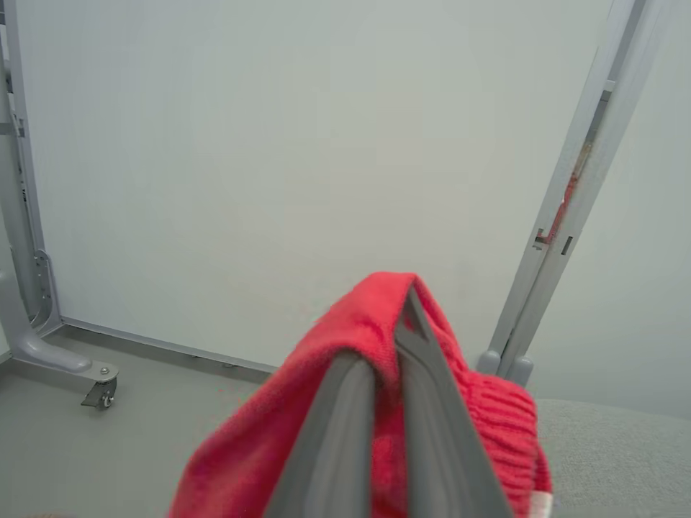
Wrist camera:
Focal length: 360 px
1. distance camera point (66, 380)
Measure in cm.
Its depth is about 78.3cm.
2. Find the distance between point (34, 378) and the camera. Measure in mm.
Its depth is about 777mm.
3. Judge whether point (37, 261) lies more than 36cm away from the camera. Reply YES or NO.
YES
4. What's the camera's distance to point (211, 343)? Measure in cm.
It's about 80.5cm away.
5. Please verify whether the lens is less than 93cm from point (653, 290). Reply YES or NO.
YES
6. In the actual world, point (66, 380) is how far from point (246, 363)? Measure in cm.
Roughly 37.5cm in a straight line.
